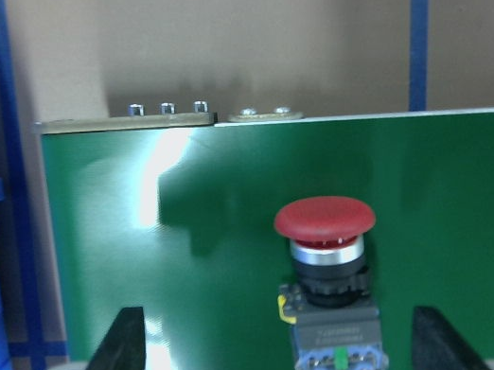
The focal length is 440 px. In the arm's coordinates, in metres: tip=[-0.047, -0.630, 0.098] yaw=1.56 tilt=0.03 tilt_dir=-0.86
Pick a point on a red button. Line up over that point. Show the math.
Red button: at (326, 218)
Spot straight below the gripper: (277, 273)
Offset right in the image ≈ 0.021 m
Offset up in the image ≈ 0.028 m
Image right, in the arm's axes = (cos(yaw), sin(yaw)) = (cos(1.56), sin(1.56)) = (0.011, 1.000)
Image up, in the arm's axes = (-sin(yaw), cos(yaw)) = (-1.000, 0.011)
Move = offset right * image right + offset up * image up = 0.021 * (0.011, 1.000) + 0.028 * (-1.000, 0.011) = (-0.028, 0.021) m
Goal = tip + move = (-0.047, -0.630) + (-0.028, 0.021) = (-0.075, -0.609) m
Length of the move = sqrt((-0.028)^2 + 0.021^2) = 0.035 m
Lined up already (within 0.02 m)? 0.035 >= 0.02, so no
